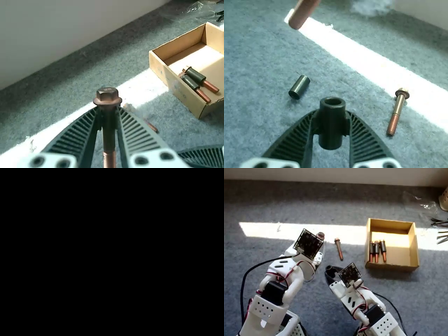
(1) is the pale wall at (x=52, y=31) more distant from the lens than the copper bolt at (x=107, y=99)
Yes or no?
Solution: yes
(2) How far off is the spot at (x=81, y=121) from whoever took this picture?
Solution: around 109 mm
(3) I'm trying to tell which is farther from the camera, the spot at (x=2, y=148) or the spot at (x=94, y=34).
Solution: the spot at (x=94, y=34)
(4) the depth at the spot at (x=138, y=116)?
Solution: around 299 mm
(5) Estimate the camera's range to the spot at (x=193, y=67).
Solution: around 339 mm
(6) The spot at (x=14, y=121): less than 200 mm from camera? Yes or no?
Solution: no
